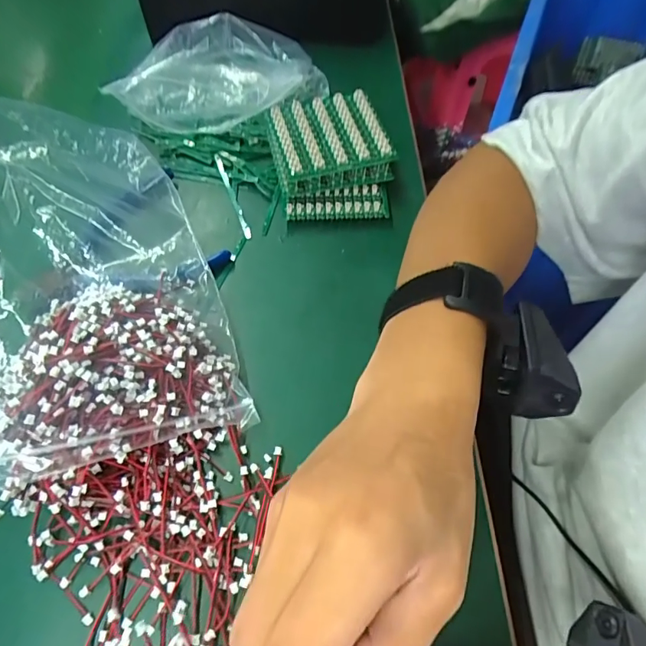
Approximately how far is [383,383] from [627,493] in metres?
0.195

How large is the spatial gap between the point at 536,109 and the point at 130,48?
0.428 m

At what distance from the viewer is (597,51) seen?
801mm

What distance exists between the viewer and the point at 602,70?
2.745ft

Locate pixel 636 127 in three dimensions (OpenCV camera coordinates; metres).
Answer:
(0.164, -0.102, 0.240)

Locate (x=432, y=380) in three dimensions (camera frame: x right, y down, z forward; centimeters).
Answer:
(4.8, 2.5, 19.9)

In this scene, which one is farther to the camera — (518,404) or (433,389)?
(518,404)

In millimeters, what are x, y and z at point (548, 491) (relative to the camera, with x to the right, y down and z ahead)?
(180, 134, 365)

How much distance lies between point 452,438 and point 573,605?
0.841 feet

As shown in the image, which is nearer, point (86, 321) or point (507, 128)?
point (86, 321)

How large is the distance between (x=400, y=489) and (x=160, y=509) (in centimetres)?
15.6

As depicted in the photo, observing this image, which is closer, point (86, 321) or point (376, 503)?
point (376, 503)

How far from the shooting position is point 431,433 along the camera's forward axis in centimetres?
17.7

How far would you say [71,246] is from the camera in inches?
10.86

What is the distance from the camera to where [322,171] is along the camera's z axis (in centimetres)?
35.1

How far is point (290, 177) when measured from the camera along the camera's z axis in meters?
0.349

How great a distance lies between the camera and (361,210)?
0.356 metres

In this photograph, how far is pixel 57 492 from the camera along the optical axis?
0.782ft

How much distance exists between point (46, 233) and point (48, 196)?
25mm

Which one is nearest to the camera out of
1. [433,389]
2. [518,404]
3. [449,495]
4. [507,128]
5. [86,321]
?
[449,495]

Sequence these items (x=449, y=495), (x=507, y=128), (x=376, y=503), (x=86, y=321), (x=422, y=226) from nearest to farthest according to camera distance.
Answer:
(x=376, y=503)
(x=449, y=495)
(x=86, y=321)
(x=507, y=128)
(x=422, y=226)

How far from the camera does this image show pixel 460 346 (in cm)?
20.9

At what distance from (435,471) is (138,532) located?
17.3cm
